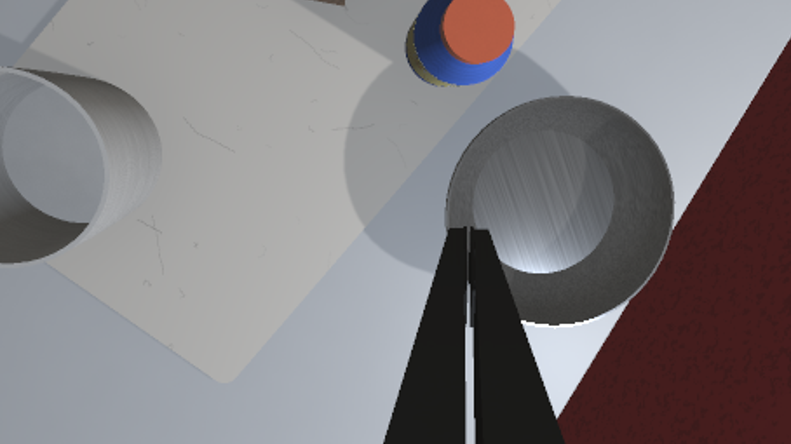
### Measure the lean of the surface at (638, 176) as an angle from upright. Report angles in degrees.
About 35 degrees

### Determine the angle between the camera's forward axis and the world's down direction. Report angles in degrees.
About 12 degrees

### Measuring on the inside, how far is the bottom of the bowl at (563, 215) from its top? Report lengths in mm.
About 39 mm

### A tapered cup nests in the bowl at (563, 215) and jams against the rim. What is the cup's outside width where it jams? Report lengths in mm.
About 136 mm

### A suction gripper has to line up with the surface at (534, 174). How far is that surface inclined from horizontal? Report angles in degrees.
About 0 degrees

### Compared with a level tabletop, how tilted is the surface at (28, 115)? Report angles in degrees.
About 0 degrees

